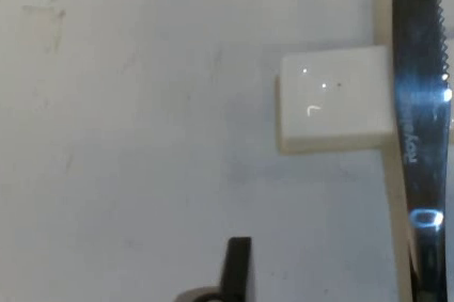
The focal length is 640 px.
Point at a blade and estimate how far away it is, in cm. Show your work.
Location: (419, 49)
Edge pixels: (398, 122), (449, 121)
Size in pixels = √((449 - 398)² + (122 - 121)²) = 51 px
True size ≈ 1.6 cm
Distance from the camera = focal length × true size / size in pixels = 640 × 1.6 / 51 = 20.1 cm
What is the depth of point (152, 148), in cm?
24.3
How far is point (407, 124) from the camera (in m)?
0.21
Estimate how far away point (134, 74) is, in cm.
25.2
